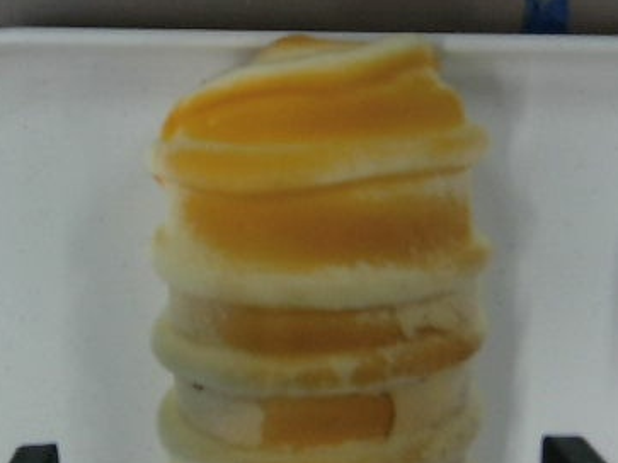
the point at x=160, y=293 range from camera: 0.182 m
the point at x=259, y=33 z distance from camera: 0.162 m
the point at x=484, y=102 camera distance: 0.174 m
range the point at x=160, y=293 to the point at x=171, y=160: 0.047 m
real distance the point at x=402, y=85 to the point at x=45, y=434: 0.120 m
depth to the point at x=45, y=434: 0.191 m
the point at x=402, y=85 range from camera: 0.144 m
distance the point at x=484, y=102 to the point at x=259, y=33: 0.051 m
